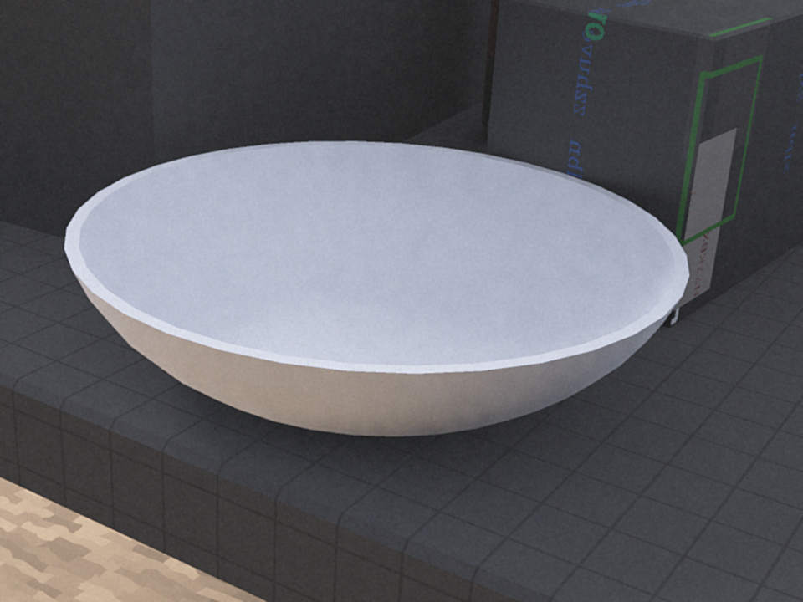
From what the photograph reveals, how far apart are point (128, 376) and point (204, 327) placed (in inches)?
0.91

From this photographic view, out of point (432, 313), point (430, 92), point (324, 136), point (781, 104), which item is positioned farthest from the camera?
point (430, 92)

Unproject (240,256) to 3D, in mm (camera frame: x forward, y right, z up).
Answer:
(334, -43, 12)

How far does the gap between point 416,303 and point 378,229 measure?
0.030m

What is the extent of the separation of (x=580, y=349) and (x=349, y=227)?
0.122 metres

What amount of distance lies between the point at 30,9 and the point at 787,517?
236 mm

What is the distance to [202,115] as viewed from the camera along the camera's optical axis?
1.174 ft

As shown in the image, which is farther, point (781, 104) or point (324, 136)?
point (324, 136)

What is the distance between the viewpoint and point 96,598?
52.41 inches

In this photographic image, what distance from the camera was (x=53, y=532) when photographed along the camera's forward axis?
143.5cm

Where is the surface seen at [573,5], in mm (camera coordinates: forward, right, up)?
(331, 45, 77)

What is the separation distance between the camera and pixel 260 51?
377mm

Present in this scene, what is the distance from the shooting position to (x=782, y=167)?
1.197ft

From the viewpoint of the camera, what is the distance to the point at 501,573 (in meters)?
0.232

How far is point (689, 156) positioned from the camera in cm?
31.7

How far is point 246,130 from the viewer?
380 millimetres

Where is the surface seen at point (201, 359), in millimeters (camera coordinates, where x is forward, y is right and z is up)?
(239, -38, -11)

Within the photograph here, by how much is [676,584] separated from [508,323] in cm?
10.4

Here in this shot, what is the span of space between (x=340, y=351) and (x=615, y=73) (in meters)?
0.101

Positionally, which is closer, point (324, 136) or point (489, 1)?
point (324, 136)

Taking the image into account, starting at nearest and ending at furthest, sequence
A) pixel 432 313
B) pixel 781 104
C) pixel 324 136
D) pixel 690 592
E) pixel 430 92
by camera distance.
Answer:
pixel 690 592 → pixel 432 313 → pixel 781 104 → pixel 324 136 → pixel 430 92

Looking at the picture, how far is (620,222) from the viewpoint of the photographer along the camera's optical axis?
32.0cm

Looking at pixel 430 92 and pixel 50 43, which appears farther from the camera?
pixel 430 92
